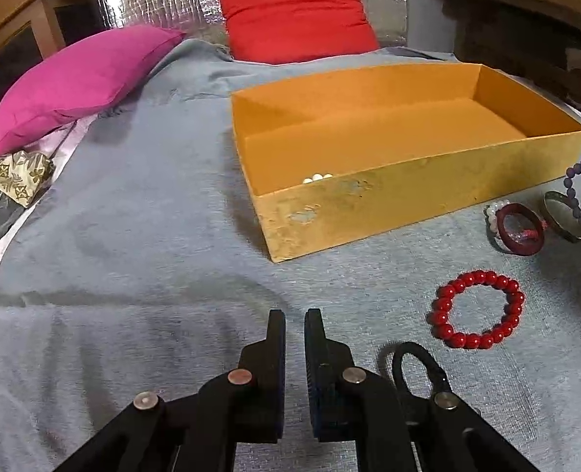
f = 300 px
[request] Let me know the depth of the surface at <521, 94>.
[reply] 10.9 inches
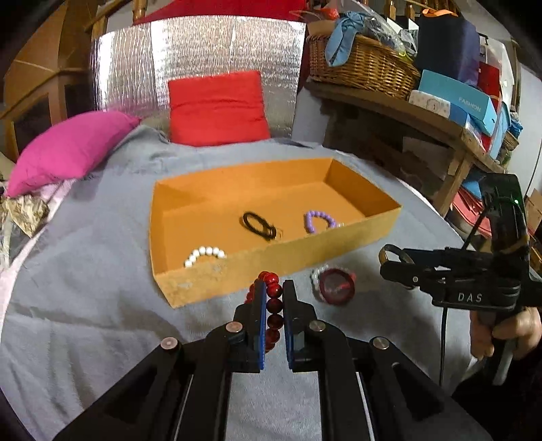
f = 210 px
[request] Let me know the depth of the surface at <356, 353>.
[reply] 2.5 inches
